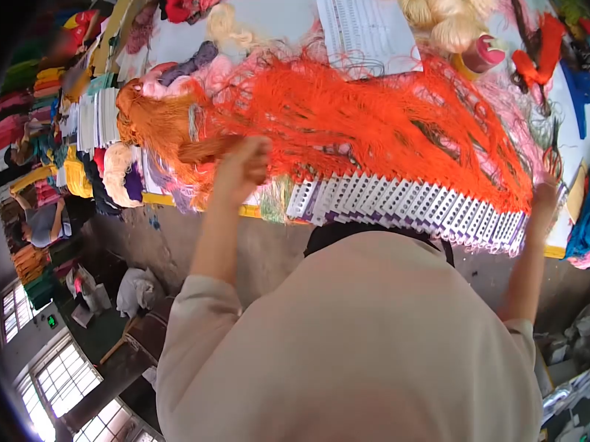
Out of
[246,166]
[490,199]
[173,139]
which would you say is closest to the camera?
[246,166]

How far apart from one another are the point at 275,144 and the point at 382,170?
0.281m

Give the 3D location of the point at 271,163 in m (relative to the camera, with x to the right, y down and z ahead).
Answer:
(-0.065, -0.155, 0.601)

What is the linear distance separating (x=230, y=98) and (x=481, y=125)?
0.652 m

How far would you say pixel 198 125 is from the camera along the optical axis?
567 mm

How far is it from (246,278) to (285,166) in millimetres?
1354

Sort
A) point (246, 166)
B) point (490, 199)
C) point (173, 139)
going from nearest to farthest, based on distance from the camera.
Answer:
point (246, 166) → point (490, 199) → point (173, 139)

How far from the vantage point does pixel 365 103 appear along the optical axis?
444 millimetres

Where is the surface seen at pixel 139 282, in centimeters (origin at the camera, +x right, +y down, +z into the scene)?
(-177.8, 68.0, 206.7)

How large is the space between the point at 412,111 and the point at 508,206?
0.363 m

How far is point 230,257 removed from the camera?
406 millimetres

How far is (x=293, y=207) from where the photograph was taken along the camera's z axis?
0.588 m

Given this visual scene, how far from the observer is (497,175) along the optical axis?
0.390m

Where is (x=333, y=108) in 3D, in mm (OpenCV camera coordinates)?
(86, -262, 479)

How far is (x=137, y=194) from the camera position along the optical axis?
35.34 inches

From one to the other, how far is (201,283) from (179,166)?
440 millimetres

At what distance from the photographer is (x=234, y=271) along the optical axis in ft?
1.385

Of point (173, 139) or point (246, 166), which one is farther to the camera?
point (173, 139)

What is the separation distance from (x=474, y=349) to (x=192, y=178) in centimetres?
79.5

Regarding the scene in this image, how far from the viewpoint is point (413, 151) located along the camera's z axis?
1.501 feet

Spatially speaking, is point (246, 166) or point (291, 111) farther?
point (291, 111)

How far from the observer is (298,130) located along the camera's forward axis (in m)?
0.541

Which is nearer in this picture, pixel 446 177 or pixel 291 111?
pixel 446 177
